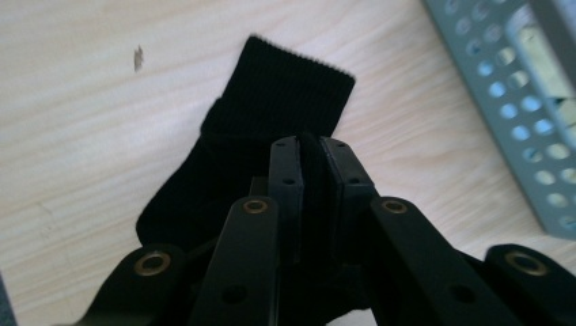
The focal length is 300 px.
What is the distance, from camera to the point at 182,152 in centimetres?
18.1

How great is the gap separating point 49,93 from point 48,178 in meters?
0.05

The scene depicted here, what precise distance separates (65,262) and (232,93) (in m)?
0.14

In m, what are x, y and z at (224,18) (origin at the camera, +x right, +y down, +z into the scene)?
(-0.042, -0.096, 0.194)

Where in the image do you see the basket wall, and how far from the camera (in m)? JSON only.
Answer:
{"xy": [501, 116], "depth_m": 0.186}

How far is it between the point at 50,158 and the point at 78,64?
6.0 centimetres

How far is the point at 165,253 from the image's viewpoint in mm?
64

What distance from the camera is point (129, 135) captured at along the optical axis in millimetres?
180

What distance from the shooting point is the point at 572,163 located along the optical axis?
15.6cm

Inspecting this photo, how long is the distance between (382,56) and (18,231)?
0.814ft

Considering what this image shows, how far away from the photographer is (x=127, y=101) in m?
0.18

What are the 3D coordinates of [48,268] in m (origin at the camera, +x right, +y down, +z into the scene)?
(-0.136, 0.060, 0.166)

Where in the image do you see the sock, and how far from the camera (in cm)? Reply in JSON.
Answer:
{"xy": [272, 102], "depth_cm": 18.7}

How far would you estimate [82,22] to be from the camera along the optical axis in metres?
0.18

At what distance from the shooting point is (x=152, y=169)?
0.18 metres

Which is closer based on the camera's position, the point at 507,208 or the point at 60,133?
the point at 60,133

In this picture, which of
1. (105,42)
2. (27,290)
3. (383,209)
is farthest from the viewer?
(105,42)

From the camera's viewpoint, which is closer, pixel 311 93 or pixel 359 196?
pixel 359 196

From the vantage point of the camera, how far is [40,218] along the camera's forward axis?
0.17 metres
